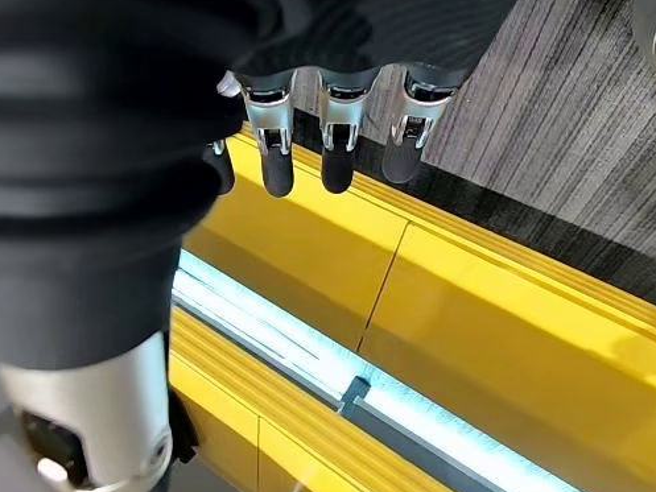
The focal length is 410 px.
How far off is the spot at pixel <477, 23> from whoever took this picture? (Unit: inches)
3.3 inches

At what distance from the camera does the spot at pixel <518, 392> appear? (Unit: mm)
697 millimeters

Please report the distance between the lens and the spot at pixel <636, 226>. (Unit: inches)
26.1 inches

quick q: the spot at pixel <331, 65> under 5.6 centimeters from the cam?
no

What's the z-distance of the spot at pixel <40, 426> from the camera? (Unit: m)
0.064 meters

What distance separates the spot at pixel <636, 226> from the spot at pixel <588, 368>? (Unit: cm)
23.5 centimeters

